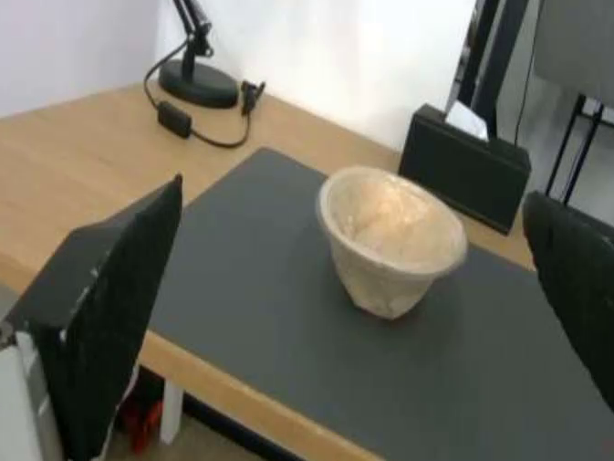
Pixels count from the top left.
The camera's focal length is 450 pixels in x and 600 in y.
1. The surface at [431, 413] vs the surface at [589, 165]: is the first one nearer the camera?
Yes
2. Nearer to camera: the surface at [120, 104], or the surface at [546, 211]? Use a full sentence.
Comparing the surface at [120, 104] and the surface at [546, 211], the smaller distance from the camera belongs to the surface at [546, 211].
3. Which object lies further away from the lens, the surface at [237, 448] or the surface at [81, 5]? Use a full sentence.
Of the surface at [237, 448] and the surface at [81, 5], the one farther from the camera is the surface at [237, 448].
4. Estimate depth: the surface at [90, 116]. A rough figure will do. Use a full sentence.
From the lens, the surface at [90, 116] is about 62 cm away.
